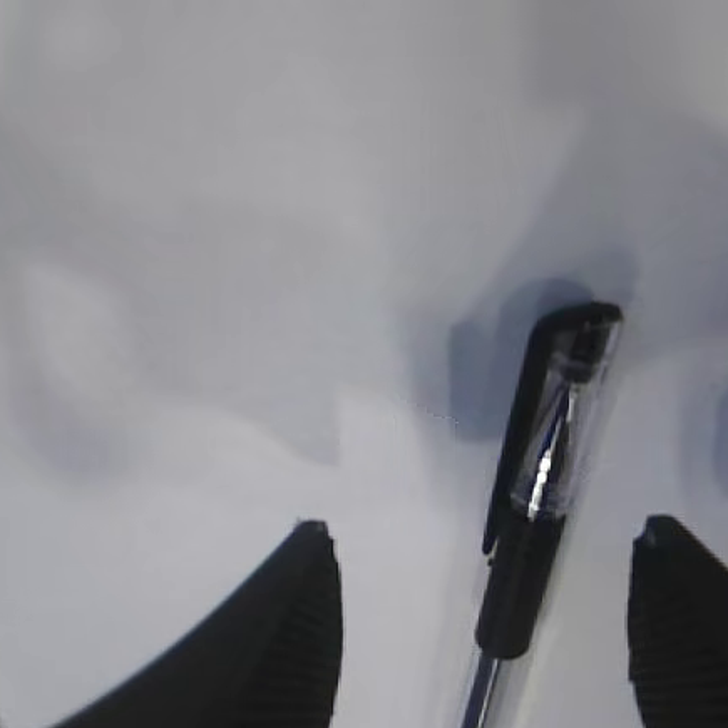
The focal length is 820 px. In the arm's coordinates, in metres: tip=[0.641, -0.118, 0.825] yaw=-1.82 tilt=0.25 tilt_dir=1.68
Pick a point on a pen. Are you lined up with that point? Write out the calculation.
Pen: at (574, 338)
Going straight down, the gripper lands at: (503, 468)
Error right in the picture ≈ 0.010 m
Error up in the picture ≈ 0.025 m
Picture right, in the arm's axes = (cos(yaw), sin(yaw)) = (cos(-1.82), sin(-1.82)) = (-0.247, -0.969)
Picture up, in the arm's axes = (-sin(yaw), cos(yaw)) = (0.969, -0.247)
Move = error right · picture right + error up · picture up = 0.010 · (-0.247, -0.969) + 0.025 · (0.969, -0.247) = (0.022, -0.016) m
Goal = tip + move = (0.641, -0.118) + (0.022, -0.016) = (0.663, -0.134) m
Length of the move = √(0.022² + (-0.016)²) = 0.027 m
Lined up (within 0.02 m)? 0.027 ≥ 0.02, so no
